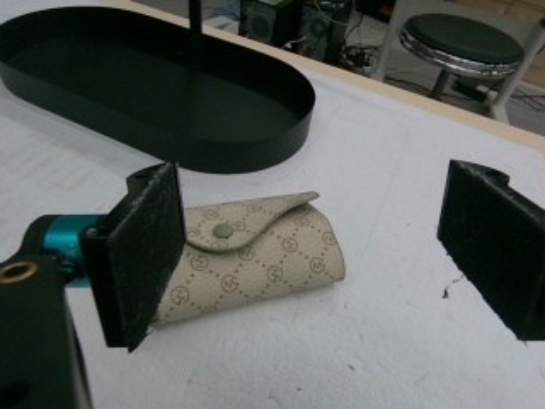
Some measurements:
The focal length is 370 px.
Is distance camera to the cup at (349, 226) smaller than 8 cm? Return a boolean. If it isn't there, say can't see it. can't see it
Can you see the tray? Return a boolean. True
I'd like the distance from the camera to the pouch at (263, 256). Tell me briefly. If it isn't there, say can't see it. Around 19.3 cm.
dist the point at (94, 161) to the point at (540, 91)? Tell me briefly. Roughly 242.4 cm.
